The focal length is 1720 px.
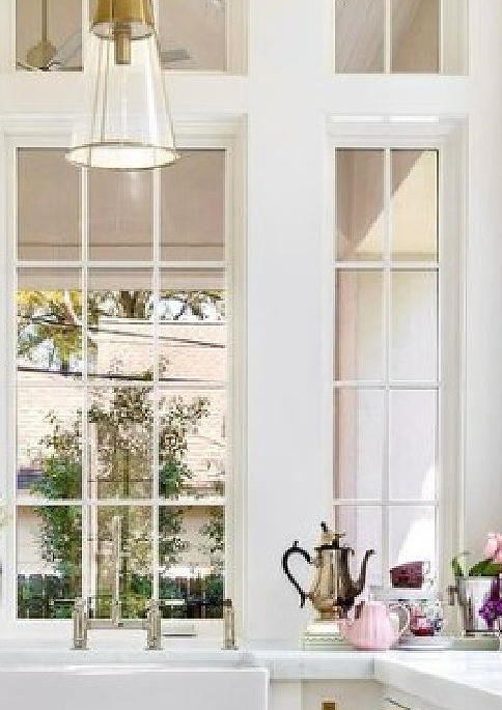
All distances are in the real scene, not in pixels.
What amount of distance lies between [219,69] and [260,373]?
878 millimetres

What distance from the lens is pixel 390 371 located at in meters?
4.83

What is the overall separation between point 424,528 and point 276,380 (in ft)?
1.97

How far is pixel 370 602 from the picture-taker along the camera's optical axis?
14.4 feet

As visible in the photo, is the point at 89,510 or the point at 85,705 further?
the point at 89,510

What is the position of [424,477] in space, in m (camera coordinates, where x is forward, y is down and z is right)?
(4.83, 0.34, 0.49)

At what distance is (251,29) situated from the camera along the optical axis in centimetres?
473

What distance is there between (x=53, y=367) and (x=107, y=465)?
32cm

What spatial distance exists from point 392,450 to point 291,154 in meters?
0.87

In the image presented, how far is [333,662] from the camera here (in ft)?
13.6

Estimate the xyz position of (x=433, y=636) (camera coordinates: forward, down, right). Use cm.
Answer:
(442, 72, 47)

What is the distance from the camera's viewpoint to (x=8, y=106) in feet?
15.4

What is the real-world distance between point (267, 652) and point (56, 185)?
4.82 ft

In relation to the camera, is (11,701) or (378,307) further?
(378,307)

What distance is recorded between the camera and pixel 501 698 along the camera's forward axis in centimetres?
278

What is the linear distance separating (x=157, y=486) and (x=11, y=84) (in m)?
1.19

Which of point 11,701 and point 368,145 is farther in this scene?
point 368,145

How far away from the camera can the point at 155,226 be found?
4.86 m

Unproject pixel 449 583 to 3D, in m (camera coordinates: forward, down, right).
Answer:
(4.76, 0.63, 0.55)

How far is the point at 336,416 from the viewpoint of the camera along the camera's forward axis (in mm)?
4820

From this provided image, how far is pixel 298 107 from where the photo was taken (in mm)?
4745
